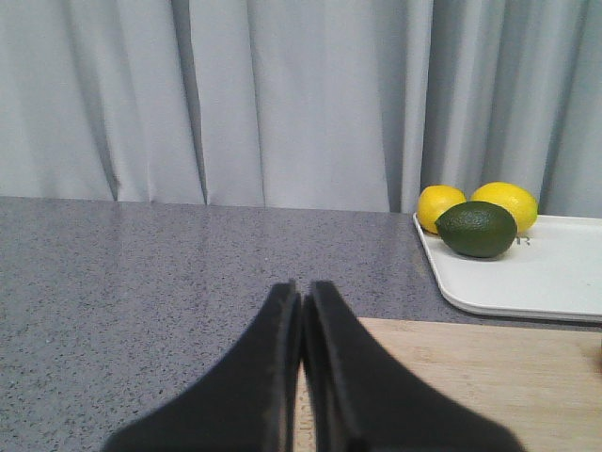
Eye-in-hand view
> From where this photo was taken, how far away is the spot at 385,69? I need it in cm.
64.0
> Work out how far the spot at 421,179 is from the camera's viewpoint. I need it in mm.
706
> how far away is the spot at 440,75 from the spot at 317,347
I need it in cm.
63.2
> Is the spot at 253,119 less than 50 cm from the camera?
nope
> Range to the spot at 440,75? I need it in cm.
66.0
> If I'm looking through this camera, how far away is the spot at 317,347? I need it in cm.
9.8
